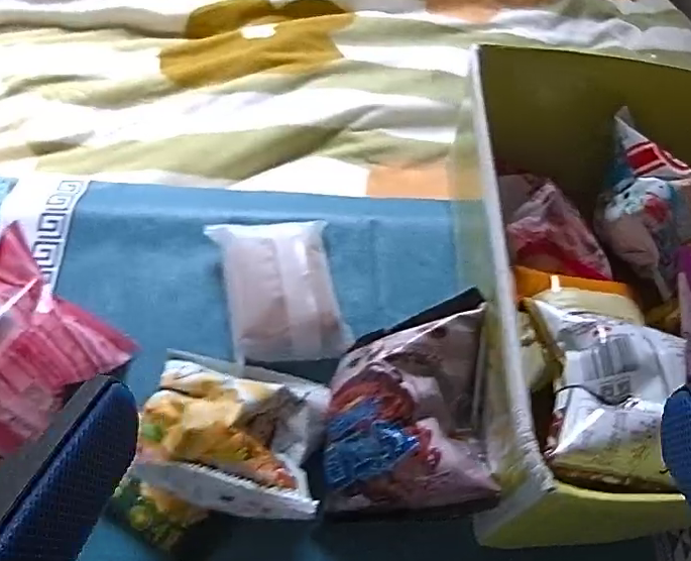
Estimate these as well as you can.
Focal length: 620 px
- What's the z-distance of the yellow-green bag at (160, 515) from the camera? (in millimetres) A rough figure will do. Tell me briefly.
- 329 millimetres.
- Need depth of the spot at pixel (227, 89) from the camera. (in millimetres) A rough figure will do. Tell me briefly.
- 774 millimetres or so.
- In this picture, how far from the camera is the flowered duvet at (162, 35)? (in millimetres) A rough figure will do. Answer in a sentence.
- The depth is 855 millimetres.
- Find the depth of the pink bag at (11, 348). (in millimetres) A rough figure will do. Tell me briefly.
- 310 millimetres or so.
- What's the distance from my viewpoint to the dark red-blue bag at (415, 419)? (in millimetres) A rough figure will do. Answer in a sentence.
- The depth is 307 millimetres.
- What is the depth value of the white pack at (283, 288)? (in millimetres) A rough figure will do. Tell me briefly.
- Approximately 397 millimetres.
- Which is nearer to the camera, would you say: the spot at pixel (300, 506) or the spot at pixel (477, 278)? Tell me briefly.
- The spot at pixel (300, 506), it seems.
